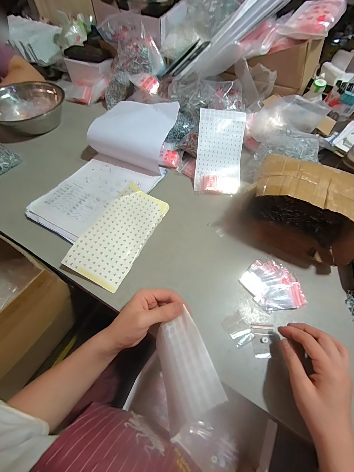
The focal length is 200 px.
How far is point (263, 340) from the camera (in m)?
0.341
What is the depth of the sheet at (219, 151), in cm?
53.2
